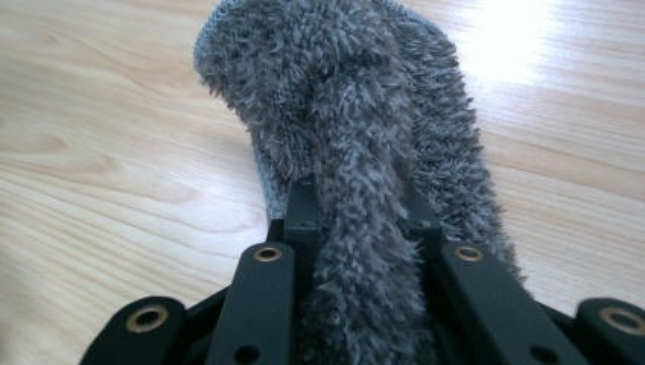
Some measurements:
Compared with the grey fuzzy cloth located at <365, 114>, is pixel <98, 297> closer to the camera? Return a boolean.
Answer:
False
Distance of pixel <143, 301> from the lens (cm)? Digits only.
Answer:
5.9
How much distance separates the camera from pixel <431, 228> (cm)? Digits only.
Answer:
7.6
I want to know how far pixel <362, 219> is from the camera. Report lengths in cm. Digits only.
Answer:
7.6
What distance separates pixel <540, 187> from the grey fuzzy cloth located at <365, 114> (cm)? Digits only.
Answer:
8.7
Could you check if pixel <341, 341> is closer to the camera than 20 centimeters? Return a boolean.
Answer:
True
